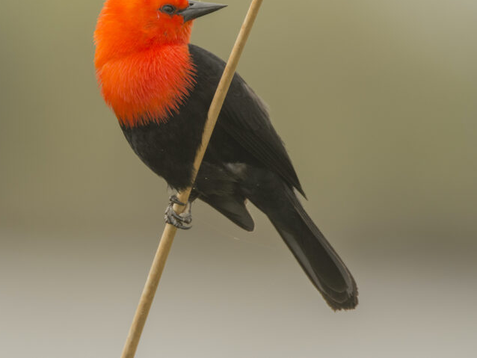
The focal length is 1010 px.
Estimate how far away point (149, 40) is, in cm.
43.6
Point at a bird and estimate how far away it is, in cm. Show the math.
Pixel: (178, 114)
Edge pixels: (107, 0), (346, 307)
Apparent size = √((346 − 107)² + (307 − 0)²) = 389 px
Real size ≈ 17.8 cm
Distance = focal length × real size / apparent size = 1010 × 17.8 / 389 = 46.2 cm
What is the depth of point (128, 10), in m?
0.427
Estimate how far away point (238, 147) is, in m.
0.485
